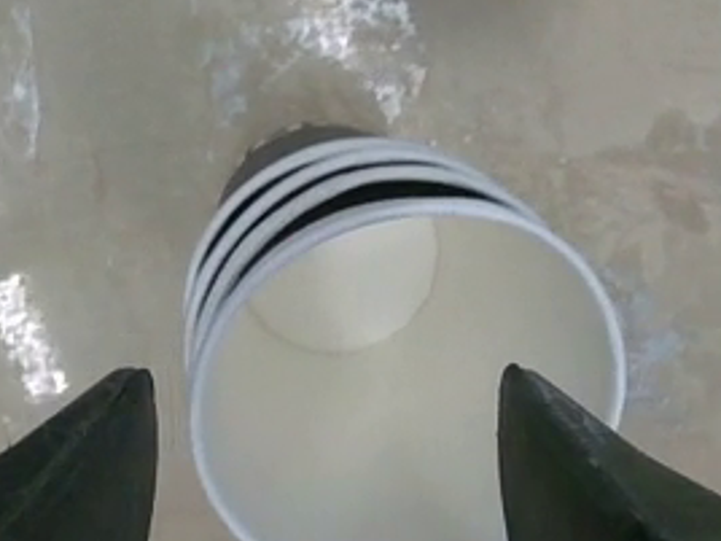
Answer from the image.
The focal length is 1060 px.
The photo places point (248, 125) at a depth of 14.2 inches.
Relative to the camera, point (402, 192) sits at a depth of 8.8 inches.
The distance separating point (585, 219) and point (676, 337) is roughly 2.4 inches.
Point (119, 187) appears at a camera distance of 14.2 inches.
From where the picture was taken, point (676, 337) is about 16.0 inches away.
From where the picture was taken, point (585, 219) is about 15.3 inches away.
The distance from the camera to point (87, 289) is 14.5 inches.
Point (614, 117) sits 14.9 inches from the camera.
